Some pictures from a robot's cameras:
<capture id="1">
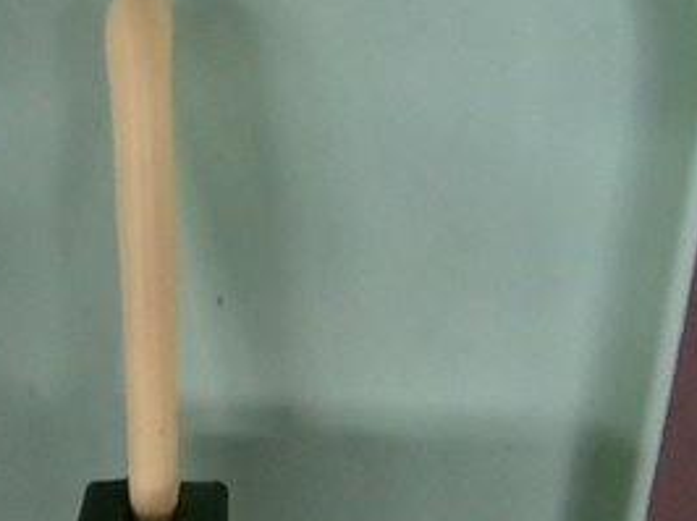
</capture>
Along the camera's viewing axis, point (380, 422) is 17.6 centimetres out.
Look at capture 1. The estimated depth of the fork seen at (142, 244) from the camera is 14.6 centimetres.
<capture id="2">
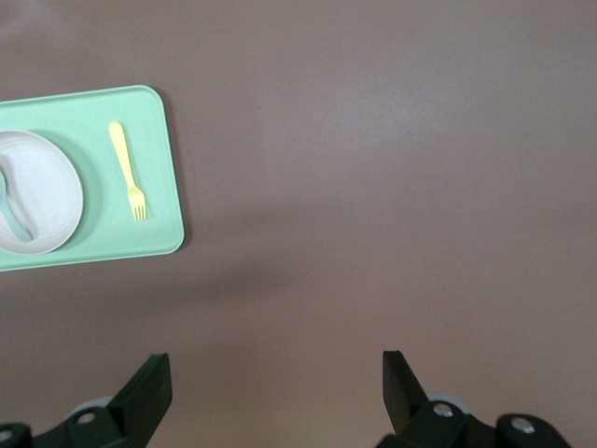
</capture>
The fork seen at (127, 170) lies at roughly 57.2 centimetres from the camera.
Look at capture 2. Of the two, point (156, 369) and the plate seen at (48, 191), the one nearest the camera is point (156, 369).
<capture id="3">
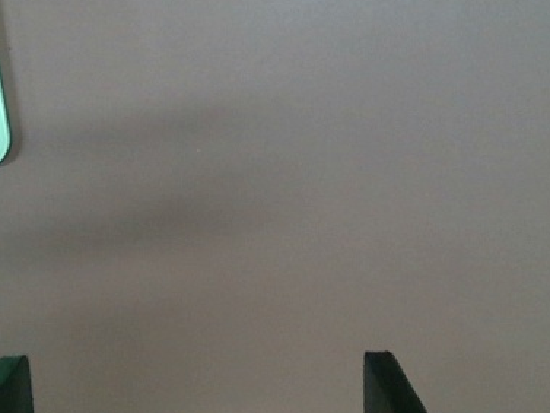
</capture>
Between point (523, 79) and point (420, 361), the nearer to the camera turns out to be point (523, 79).
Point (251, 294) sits 61.9 centimetres from the camera.
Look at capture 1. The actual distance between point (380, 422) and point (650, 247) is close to 5.2 centimetres.
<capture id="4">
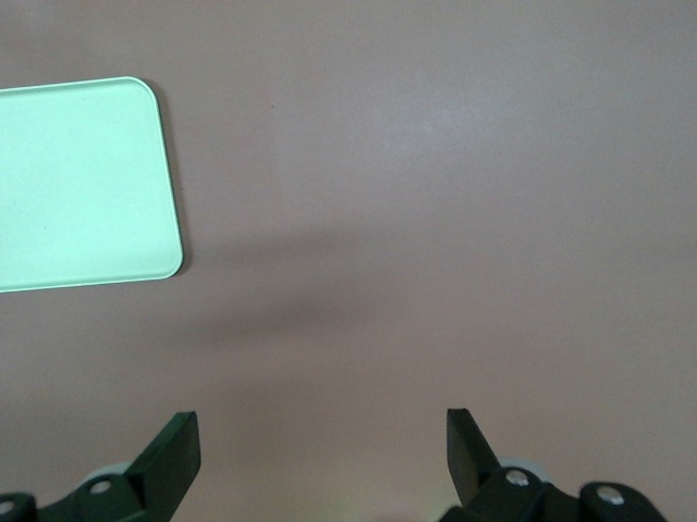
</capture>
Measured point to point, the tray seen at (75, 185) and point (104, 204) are 4.4 centimetres apart.
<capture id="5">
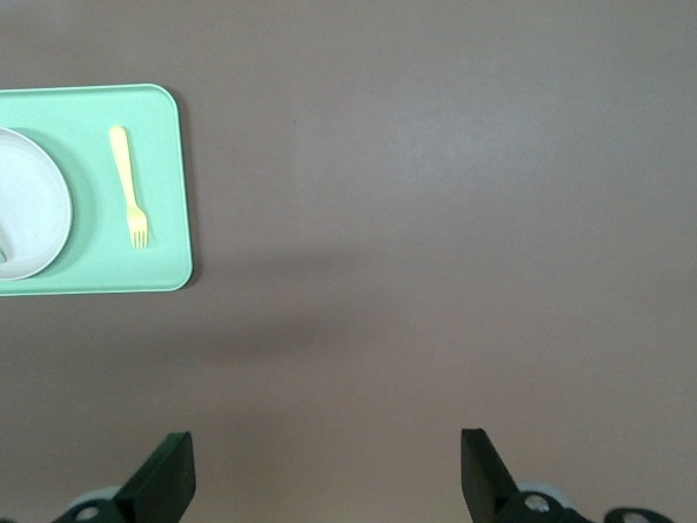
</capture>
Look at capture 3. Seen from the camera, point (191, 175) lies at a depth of 57.8 centimetres.
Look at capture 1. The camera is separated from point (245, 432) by 17.6 centimetres.
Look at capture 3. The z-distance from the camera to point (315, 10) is 53.4 centimetres.
